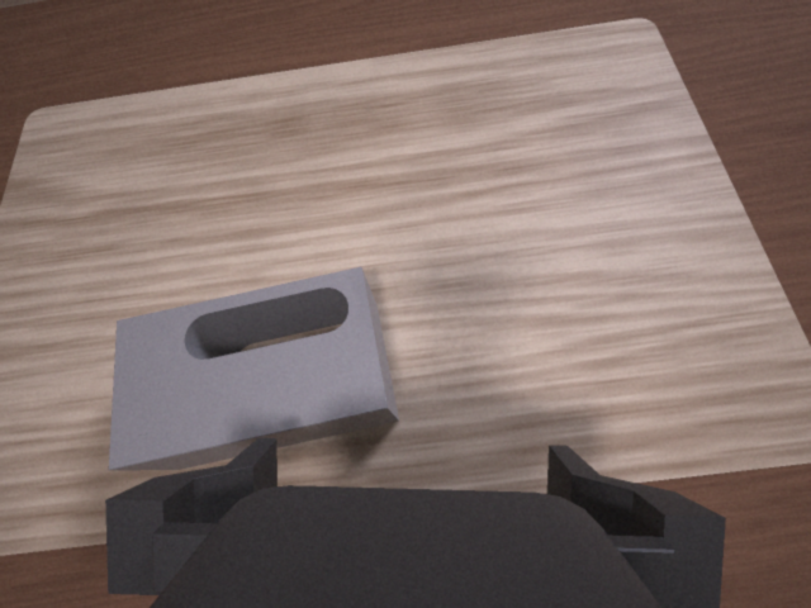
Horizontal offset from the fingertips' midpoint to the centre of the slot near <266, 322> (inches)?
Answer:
4
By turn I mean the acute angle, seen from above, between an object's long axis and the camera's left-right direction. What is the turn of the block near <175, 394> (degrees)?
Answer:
12
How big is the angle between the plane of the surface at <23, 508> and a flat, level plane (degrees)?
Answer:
0
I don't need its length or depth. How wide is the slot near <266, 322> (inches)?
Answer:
1
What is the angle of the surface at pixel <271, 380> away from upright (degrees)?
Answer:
90
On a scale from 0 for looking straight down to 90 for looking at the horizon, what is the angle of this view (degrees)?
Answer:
22
